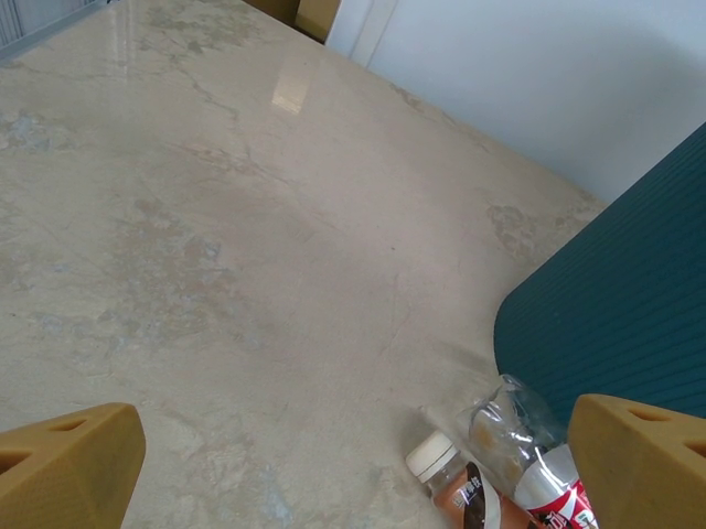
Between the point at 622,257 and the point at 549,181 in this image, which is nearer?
the point at 622,257

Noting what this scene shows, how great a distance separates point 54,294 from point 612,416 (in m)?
0.30

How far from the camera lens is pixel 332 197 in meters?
0.40

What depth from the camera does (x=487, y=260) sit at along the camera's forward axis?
434mm

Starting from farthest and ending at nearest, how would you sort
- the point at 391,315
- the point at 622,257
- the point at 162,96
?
the point at 162,96
the point at 391,315
the point at 622,257

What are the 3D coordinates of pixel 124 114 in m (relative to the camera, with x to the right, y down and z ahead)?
(-0.190, -0.125, 0.361)

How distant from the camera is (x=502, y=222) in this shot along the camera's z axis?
1.572ft

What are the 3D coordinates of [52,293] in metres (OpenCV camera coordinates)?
(-0.184, 0.020, 0.264)

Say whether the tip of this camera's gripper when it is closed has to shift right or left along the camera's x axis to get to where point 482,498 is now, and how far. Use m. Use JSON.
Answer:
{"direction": "right", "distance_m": 0.080}

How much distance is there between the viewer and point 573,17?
1.533 feet

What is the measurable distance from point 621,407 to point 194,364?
0.814 feet

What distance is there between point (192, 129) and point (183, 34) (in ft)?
0.46

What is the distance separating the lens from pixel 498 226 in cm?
47.3

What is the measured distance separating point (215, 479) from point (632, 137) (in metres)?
0.60

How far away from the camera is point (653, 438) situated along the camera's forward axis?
69 millimetres

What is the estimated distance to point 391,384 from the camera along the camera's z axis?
1.048 ft

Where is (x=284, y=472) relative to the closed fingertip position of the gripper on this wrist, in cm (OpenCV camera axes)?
(-4.0, 9.4, 16.6)

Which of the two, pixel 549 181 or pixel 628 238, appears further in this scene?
pixel 549 181

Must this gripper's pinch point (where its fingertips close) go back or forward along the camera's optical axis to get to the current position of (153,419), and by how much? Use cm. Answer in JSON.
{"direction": "forward", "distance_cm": 15.5}

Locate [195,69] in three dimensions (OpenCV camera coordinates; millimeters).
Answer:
(-152, -191, 424)

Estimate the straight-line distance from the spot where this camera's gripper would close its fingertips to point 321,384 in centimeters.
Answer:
21.3

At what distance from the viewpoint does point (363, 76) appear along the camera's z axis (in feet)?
1.75

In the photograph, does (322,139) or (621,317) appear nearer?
(621,317)

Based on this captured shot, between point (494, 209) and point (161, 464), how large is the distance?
1.331ft

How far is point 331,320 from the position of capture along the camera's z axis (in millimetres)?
329

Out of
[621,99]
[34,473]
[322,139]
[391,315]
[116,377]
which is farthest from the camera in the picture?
[621,99]

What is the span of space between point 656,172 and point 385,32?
0.38 meters
